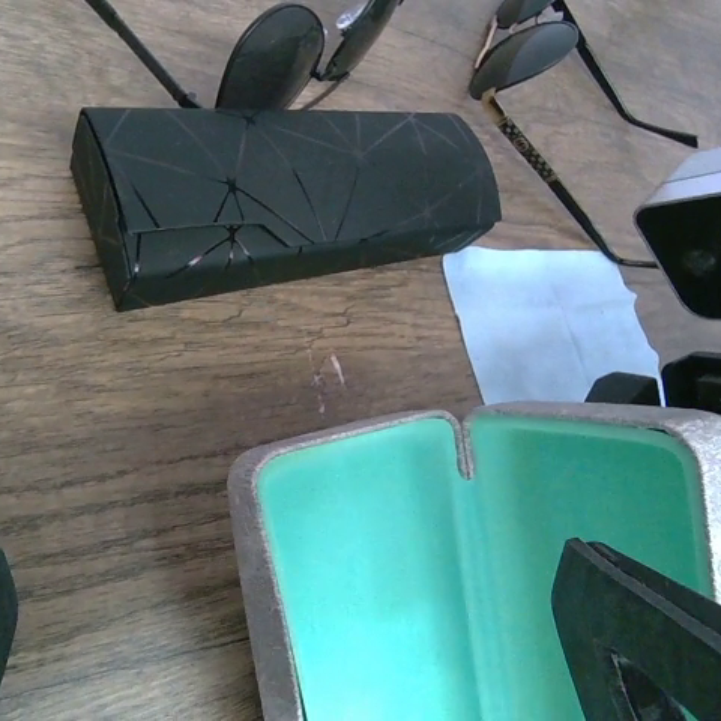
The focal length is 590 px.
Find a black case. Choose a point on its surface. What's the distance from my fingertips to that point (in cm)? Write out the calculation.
Where the fingertips would meet: at (284, 580), depth ≈ 9.5 cm
Black case: at (206, 202), depth ≈ 17.2 cm
Forward = object depth − fingertip depth = 17.2 − 9.5 = 7.7 cm
Right of the fingertips ≈ -2.2 cm
Down from the fingertips ≈ -8.3 cm
Total distance = √(forward² + right² + down²) = √(7.7² + (-2.2)² + (-8.3)²) = 11.5 cm
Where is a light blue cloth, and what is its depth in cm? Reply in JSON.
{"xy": [547, 316], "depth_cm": 28.6}
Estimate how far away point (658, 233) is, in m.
0.164
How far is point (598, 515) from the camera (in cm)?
13.8
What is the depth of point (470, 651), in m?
0.165
